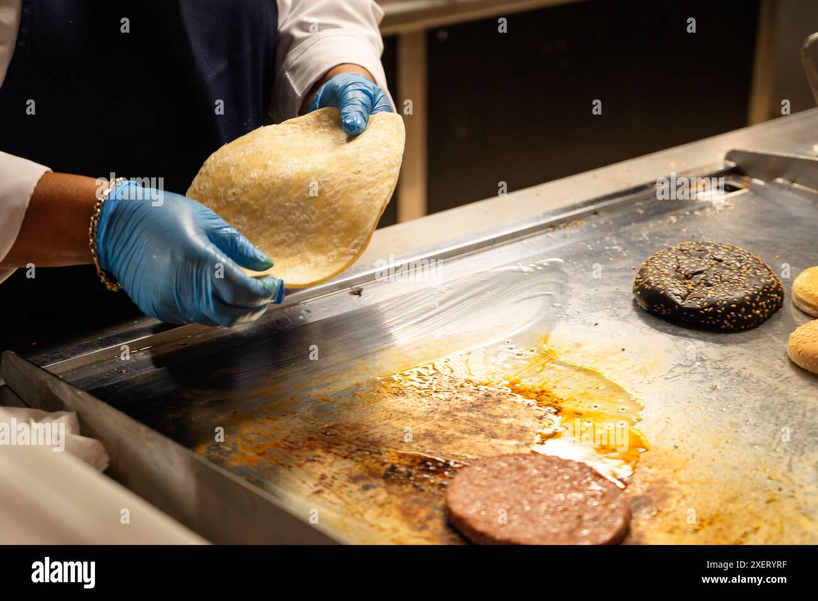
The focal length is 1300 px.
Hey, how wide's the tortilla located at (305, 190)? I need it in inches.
Approximately 6.7 in.
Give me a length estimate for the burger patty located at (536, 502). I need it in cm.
Approximately 12.1 cm.
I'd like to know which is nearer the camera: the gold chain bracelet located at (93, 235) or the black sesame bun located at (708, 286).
The gold chain bracelet.
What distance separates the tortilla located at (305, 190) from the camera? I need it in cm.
Approximately 102.9 cm.
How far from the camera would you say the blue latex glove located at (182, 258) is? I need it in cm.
Approximately 92.6 cm.
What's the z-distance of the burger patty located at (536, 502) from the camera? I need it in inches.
Approximately 33.9 in.
